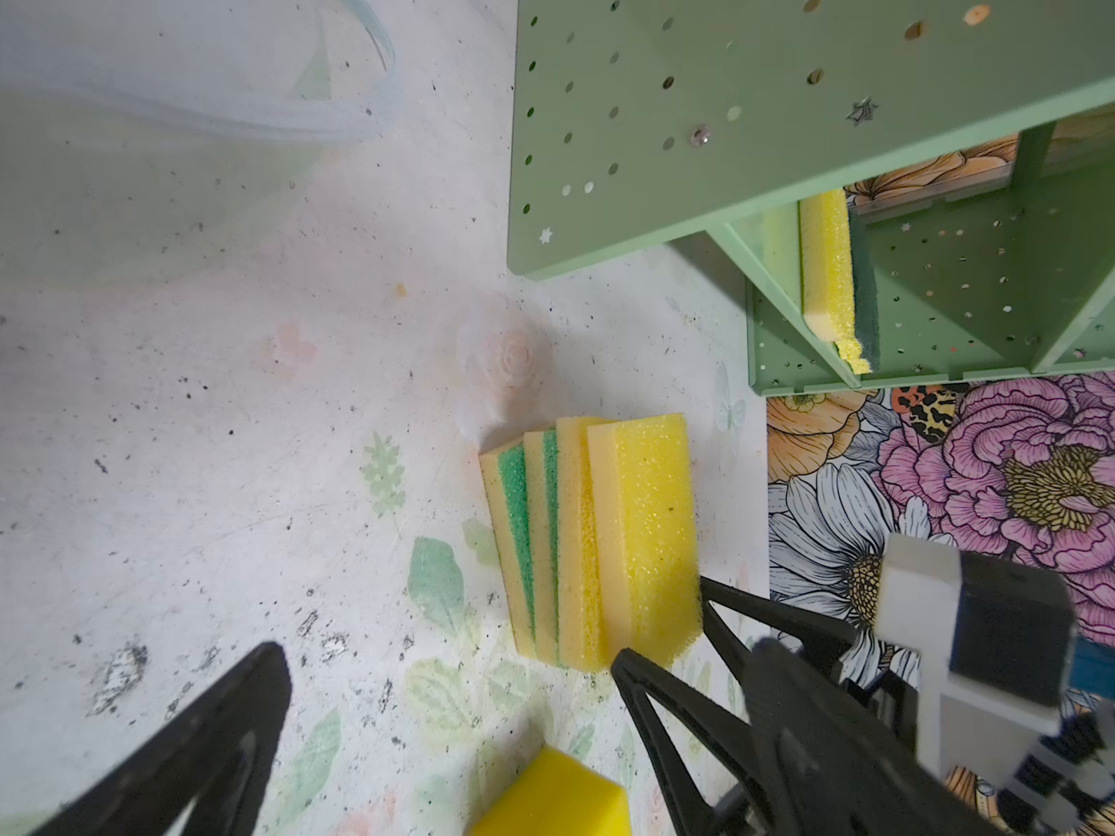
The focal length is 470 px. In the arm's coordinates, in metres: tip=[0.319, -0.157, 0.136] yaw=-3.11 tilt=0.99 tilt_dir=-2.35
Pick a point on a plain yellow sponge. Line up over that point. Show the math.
Plain yellow sponge: pixel (586, 654)
Going straight down, the gripper lands at: (266, 582)
Error right in the picture: about 0.128 m
Error up in the picture: about -0.043 m
Picture right, in the arm's axes = (cos(yaw), sin(yaw)) = (cos(-3.11), sin(-3.11)) = (-1.000, -0.032)
Picture up, in the arm's axes = (-sin(yaw), cos(yaw)) = (0.032, -1.000)
Move = error right * picture right + error up * picture up = 0.128 * (-1.000, -0.032) + (-0.043) * (0.032, -1.000) = (-0.129, 0.039) m
Goal = tip + move = (0.319, -0.157) + (-0.129, 0.039) = (0.190, -0.118) m
Distance to move = sqrt((-0.129)^2 + 0.039^2) = 0.135 m
Lined up before moving (within 0.02 m)? 0.135 >= 0.02, so no
